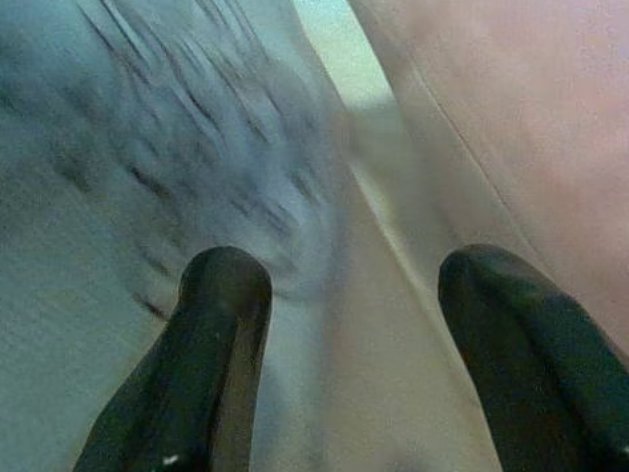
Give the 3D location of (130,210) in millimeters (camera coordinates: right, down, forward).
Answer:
(-38, -5, 112)

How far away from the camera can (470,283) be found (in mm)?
93

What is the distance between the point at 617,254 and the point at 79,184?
0.157 meters

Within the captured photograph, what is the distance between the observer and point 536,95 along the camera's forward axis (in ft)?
0.657

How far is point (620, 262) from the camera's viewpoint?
16.9 cm

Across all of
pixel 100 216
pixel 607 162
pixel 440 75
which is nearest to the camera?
pixel 100 216

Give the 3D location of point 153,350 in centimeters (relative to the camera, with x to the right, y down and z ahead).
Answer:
(-2.2, 1.6, 7.5)

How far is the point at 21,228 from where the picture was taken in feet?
0.309

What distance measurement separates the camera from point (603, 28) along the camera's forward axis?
0.634 ft

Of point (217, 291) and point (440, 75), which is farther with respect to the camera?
point (440, 75)

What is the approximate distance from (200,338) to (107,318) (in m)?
0.037

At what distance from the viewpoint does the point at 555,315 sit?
0.074 meters

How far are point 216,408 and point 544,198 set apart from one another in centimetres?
16.0

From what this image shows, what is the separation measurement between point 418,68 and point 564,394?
0.666ft

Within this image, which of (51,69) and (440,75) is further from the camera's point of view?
(440,75)

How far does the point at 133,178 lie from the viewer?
4.48 inches

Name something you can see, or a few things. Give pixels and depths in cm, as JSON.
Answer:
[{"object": "pillow", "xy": [587, 108], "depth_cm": 18.6}]

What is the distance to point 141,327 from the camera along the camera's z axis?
10.7 centimetres
